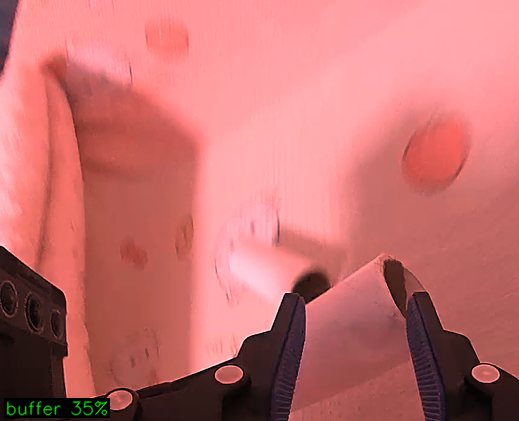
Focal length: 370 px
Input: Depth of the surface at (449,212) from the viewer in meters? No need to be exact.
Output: About 0.23 m
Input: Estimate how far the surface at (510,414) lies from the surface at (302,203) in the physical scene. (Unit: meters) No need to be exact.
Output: About 0.31 m
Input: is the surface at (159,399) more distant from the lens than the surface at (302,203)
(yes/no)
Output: No
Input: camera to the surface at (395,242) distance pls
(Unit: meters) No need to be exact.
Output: About 0.26 m
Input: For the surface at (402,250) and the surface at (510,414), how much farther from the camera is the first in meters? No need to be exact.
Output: About 0.20 m
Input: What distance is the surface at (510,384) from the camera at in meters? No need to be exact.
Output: About 0.06 m
